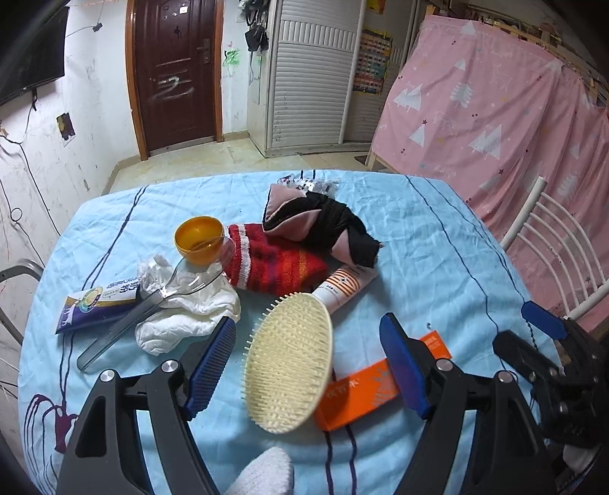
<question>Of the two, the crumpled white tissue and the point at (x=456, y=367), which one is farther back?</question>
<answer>the crumpled white tissue</answer>
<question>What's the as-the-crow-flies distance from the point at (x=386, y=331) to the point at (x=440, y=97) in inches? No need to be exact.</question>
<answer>about 61 inches</answer>
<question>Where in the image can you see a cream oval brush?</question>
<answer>(x=289, y=362)</answer>
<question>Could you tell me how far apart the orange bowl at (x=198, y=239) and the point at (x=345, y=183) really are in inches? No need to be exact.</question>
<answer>about 7 inches</answer>
